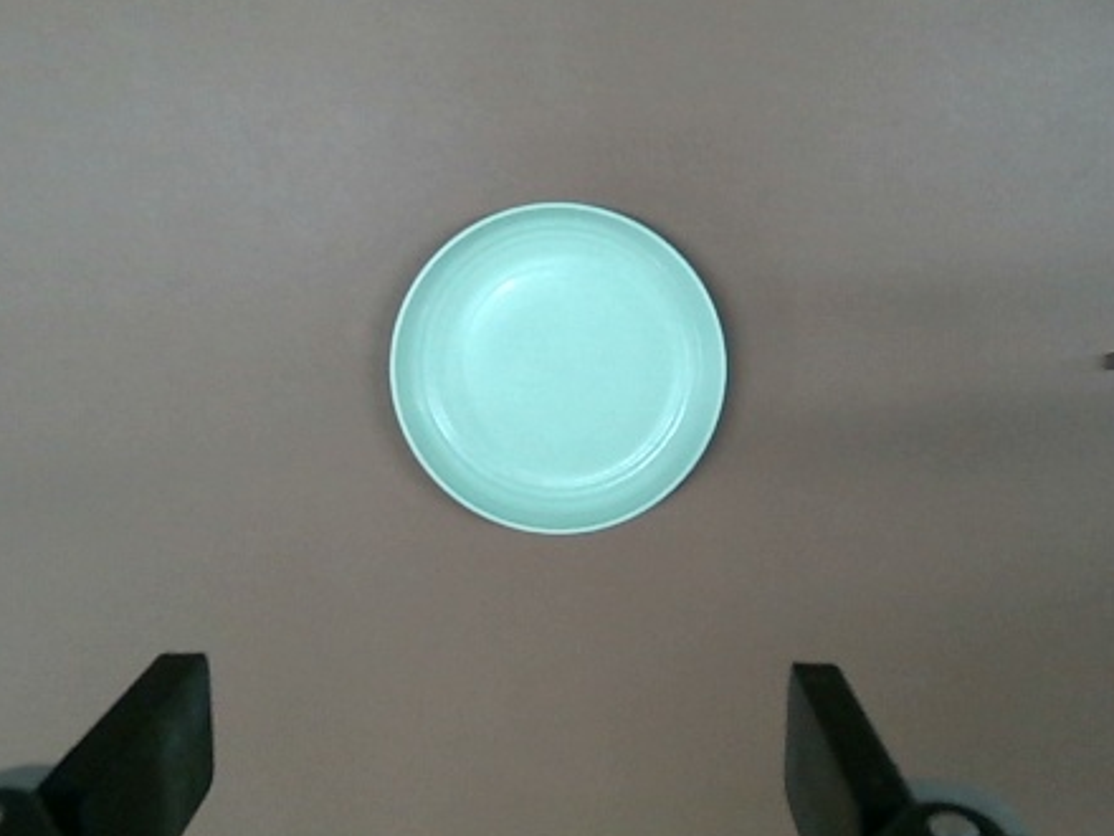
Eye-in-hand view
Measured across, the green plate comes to 20.3 centimeters.
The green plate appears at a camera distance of 60.7 centimeters.
